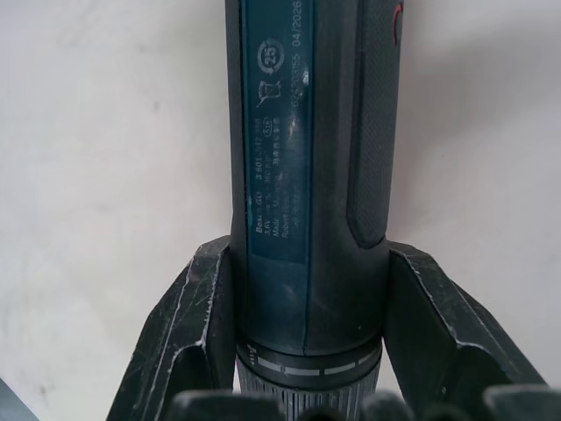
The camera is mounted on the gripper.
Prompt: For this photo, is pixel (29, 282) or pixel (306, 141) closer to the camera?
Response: pixel (306, 141)

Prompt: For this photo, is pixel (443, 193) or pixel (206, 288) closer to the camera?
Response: pixel (206, 288)

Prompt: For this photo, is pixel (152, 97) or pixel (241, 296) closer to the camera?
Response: pixel (241, 296)

